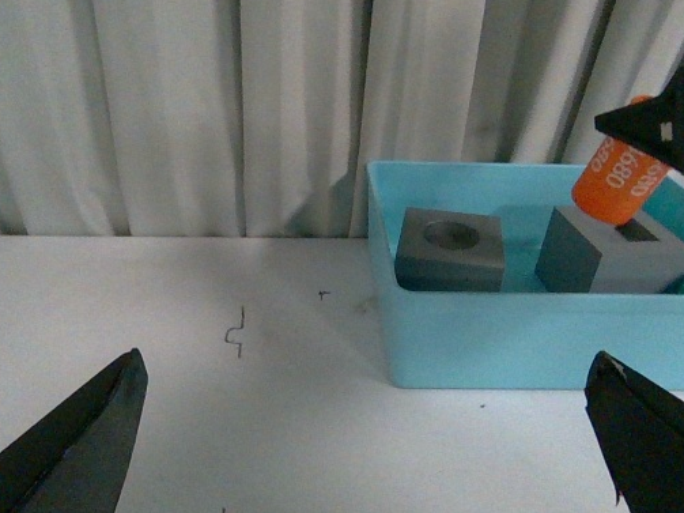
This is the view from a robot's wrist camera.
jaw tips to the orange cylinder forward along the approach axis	23.6 centimeters
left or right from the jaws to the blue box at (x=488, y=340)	right
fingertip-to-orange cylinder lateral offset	right 18.9 centimeters
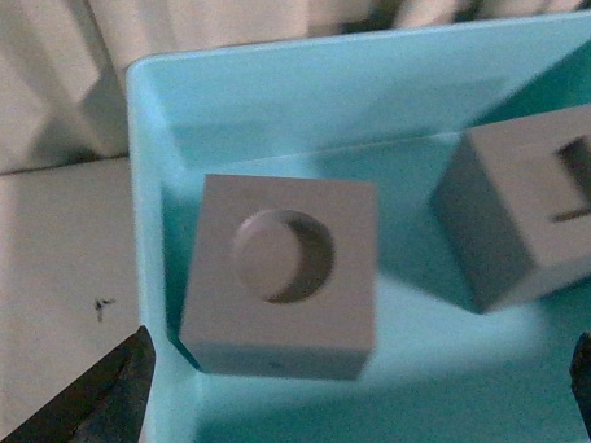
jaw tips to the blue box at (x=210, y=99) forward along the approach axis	23.1 centimeters
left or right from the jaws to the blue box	left
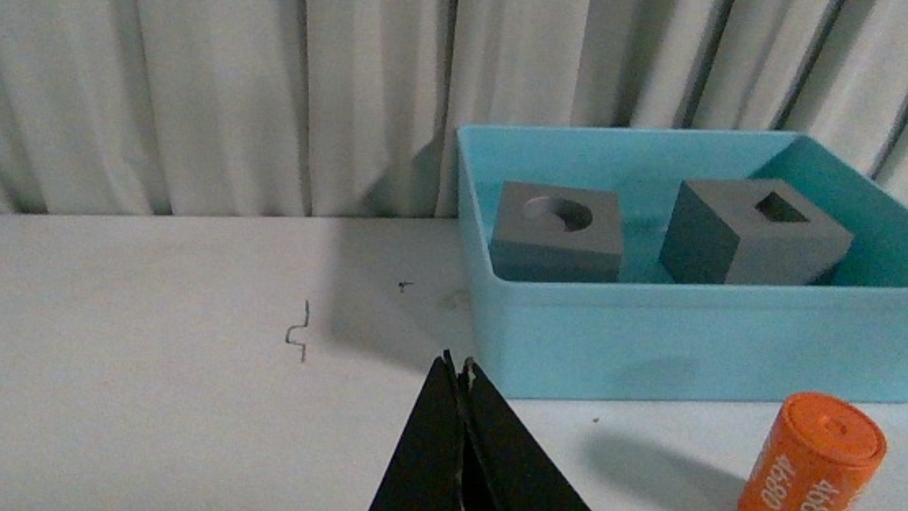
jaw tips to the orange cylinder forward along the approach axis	13.6 centimeters
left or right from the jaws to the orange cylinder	right
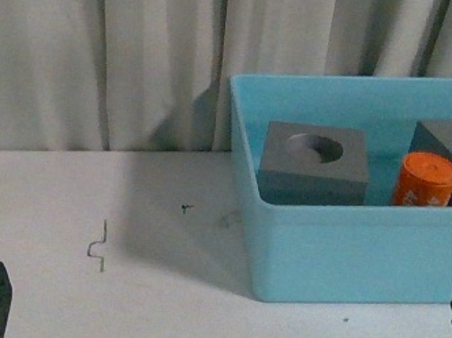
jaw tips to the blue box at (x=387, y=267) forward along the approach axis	24.0 centimeters
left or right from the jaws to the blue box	right
